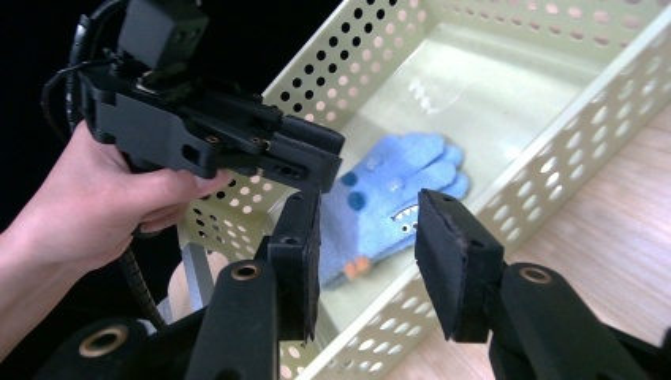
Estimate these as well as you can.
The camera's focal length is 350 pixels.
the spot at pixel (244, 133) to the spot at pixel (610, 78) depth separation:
49 millimetres
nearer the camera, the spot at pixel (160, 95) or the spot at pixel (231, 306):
The spot at pixel (231, 306)
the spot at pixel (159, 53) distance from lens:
172 millimetres
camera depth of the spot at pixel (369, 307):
144 millimetres
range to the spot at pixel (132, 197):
185 millimetres
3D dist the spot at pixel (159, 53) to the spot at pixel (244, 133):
58 millimetres
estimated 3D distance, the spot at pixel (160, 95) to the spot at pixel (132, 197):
57 millimetres
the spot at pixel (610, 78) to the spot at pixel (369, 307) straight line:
128 millimetres
